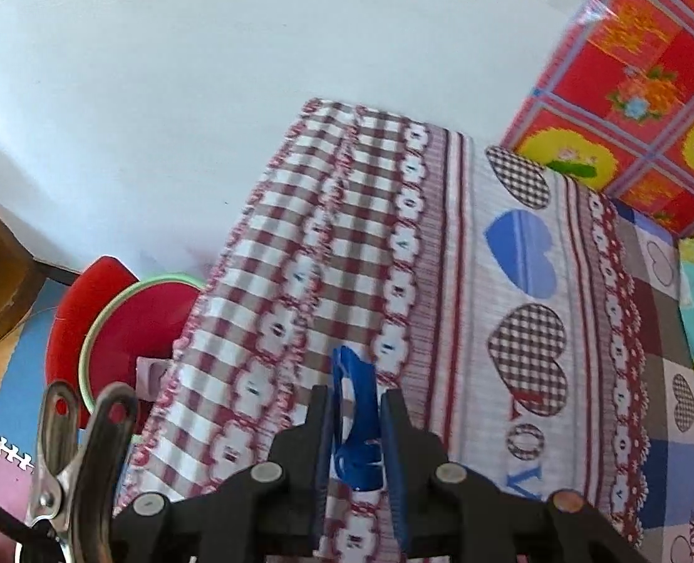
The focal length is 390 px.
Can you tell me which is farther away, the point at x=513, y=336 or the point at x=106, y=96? The point at x=106, y=96.
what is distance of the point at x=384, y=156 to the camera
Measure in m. Roughly 0.313 m.
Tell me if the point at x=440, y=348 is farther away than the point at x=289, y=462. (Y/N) Y.
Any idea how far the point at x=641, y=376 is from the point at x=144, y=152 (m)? Roughly 0.617 m.
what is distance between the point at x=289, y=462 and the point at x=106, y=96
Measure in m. Roughly 0.481 m.
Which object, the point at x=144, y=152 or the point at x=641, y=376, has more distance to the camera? The point at x=144, y=152.
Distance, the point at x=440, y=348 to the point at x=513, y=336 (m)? Roughly 0.060 m.
